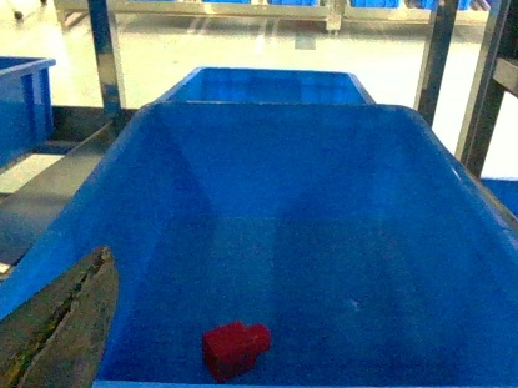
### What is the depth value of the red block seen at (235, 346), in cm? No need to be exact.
about 42 cm

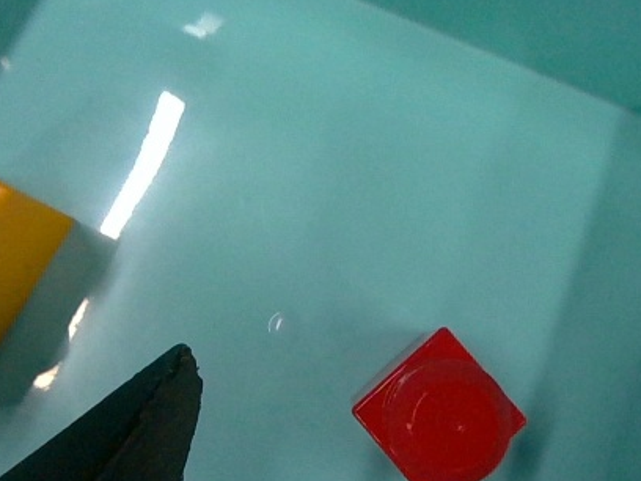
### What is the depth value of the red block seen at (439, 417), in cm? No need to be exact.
about 13 cm

